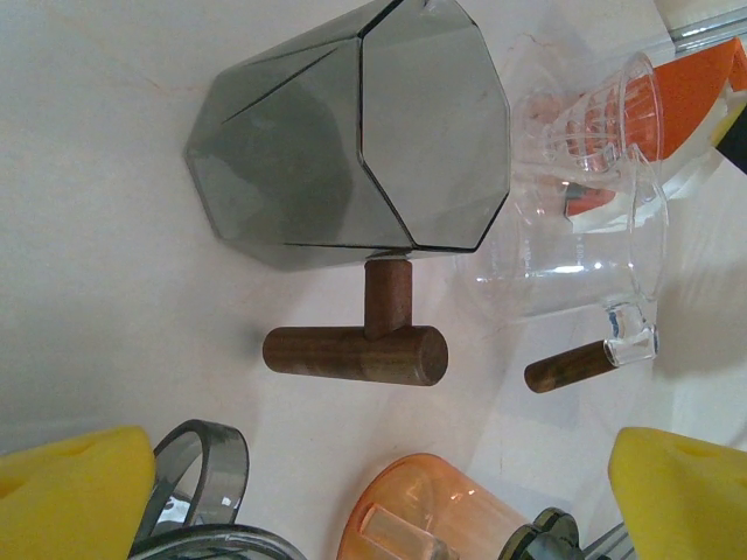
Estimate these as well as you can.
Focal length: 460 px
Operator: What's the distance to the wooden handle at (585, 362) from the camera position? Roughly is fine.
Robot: Roughly 30cm from the viewpoint.
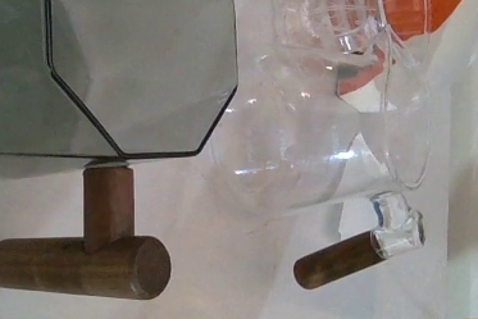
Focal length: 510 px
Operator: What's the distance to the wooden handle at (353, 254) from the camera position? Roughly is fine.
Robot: Roughly 31cm from the viewpoint.
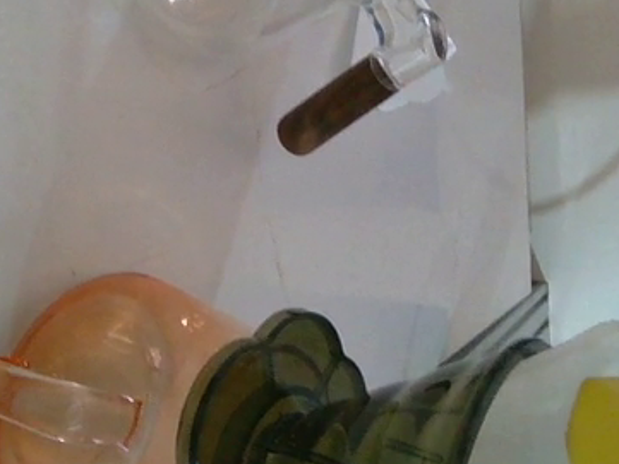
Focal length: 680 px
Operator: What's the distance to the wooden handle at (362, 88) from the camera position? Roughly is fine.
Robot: Roughly 28cm from the viewpoint.
